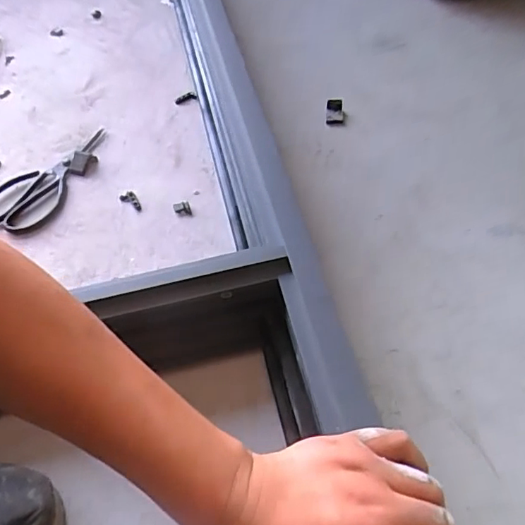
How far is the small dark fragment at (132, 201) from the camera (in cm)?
57.5
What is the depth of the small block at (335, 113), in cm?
63.7
